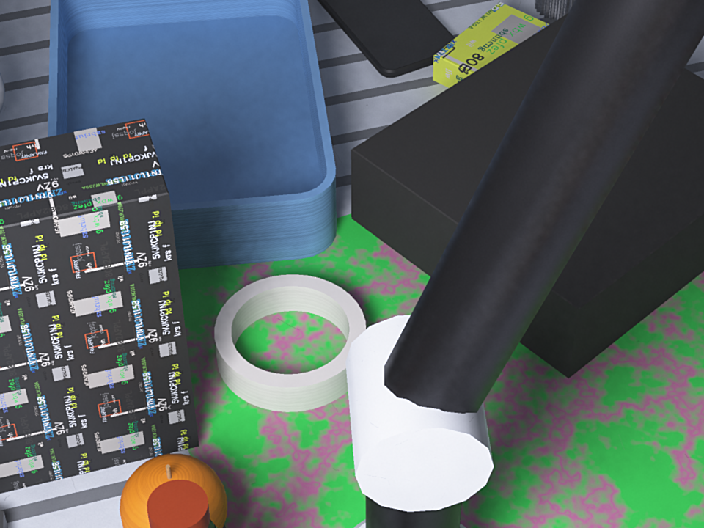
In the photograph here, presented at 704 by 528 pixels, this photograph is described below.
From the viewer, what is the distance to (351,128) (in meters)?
1.19

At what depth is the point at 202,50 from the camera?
1255 millimetres

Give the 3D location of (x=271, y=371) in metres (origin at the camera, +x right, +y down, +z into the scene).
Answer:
(-0.052, 0.069, 1.027)

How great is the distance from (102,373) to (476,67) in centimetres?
43.1

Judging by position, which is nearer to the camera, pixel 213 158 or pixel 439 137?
pixel 439 137

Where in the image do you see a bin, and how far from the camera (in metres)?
(209,115), 1.200 metres

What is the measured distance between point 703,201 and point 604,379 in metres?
0.14

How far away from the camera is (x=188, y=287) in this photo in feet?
3.54

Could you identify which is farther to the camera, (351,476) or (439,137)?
(439,137)

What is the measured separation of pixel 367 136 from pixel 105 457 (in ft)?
1.14

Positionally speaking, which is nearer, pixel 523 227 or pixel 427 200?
pixel 523 227

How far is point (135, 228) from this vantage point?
2.756 feet

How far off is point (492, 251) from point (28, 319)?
0.989 feet

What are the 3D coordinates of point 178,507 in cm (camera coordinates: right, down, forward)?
(-8.5, 11.9, 77.7)

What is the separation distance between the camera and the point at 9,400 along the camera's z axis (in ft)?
2.97

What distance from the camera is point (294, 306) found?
106.1 cm

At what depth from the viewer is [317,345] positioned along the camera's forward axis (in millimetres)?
1042

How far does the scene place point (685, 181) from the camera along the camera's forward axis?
1.05 metres
